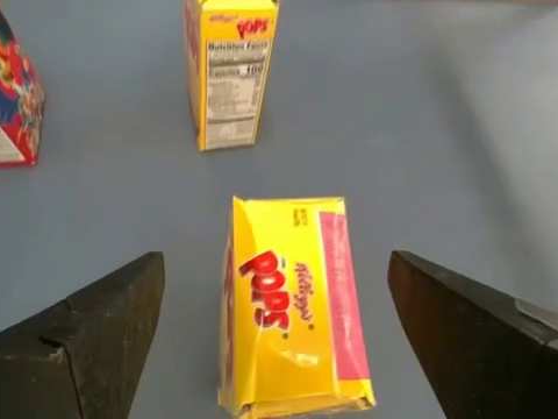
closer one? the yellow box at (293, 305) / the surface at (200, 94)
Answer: The yellow box at (293, 305), by the look of it.
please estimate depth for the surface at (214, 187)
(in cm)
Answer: 27.7cm, roughly.
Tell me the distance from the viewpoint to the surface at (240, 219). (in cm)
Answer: 13.3cm from the camera.
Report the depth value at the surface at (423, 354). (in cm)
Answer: The depth is 9.4cm.
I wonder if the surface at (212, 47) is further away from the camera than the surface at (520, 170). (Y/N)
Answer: N
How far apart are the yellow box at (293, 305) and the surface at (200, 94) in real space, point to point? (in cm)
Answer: About 16.9cm.
